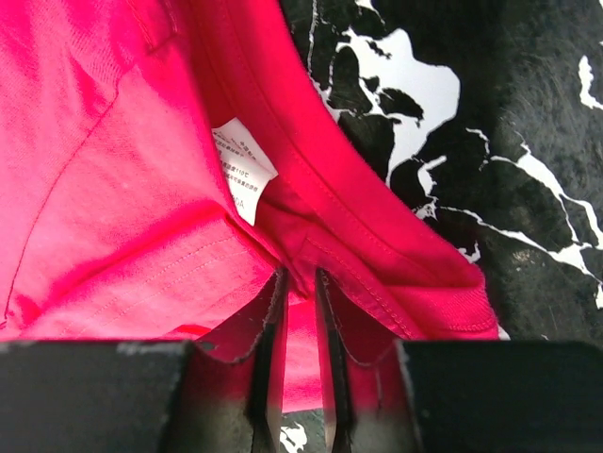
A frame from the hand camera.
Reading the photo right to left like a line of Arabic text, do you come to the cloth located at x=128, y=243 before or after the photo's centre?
after

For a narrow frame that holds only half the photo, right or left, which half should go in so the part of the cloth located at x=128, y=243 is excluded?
right

